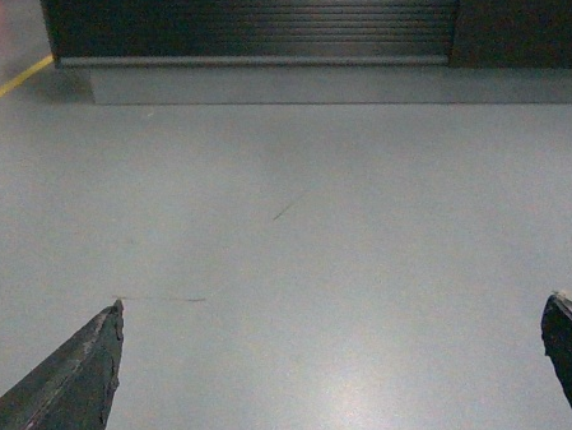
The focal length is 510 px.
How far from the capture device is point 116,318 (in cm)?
10.0

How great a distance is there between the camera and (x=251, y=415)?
2.493 ft

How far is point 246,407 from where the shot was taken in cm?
76.9

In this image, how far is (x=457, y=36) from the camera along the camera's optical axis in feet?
5.47

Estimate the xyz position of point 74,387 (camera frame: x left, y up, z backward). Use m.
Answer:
(0.032, -0.026, -0.079)

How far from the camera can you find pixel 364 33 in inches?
67.34

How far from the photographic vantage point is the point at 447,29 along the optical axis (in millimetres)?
1679

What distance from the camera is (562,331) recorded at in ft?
0.30

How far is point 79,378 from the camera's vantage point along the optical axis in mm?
81

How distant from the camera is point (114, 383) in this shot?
0.317 feet

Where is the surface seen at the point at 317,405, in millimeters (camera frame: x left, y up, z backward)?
(-48, -282, -775)

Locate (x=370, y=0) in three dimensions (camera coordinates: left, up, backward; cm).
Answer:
(-27.3, 69.3, -165.5)
